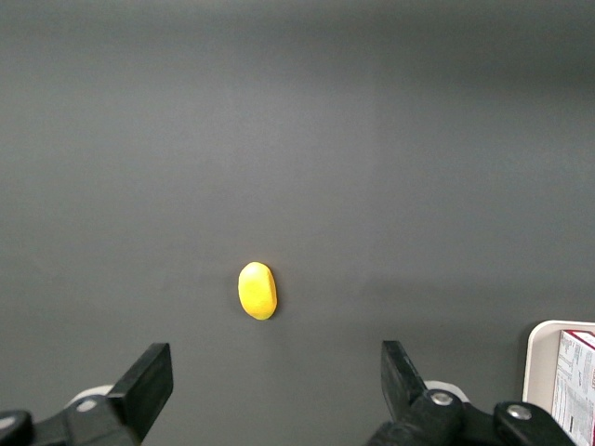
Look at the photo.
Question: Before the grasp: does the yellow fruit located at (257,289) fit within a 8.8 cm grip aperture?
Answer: yes

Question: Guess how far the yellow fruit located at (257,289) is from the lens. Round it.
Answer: Maybe 51 cm.

